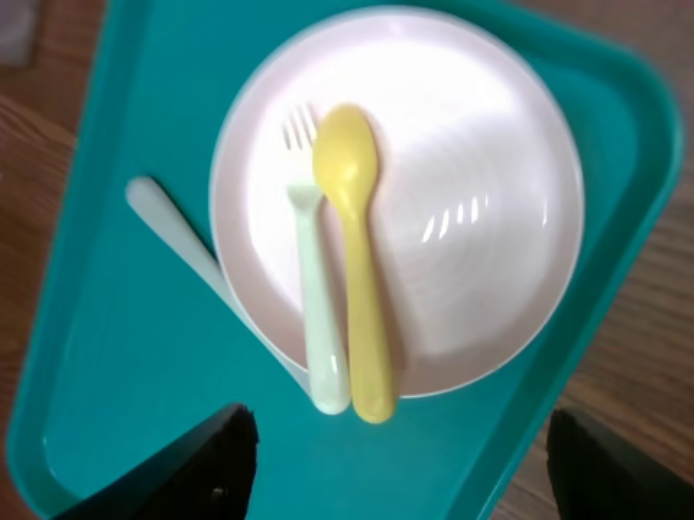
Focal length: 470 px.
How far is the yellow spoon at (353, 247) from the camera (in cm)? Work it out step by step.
True span: about 15.9 cm
Endpoints: (340, 107), (371, 422)
Apparent span = sqrt((371 - 340)^2 + (422 - 107)^2) = 317 px
Distance from the camera = focal length * true span / apparent span = 470 * 15.9 / 317 = 23.6 cm
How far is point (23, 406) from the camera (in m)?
0.325
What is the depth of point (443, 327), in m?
0.244
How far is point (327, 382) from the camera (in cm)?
23.7
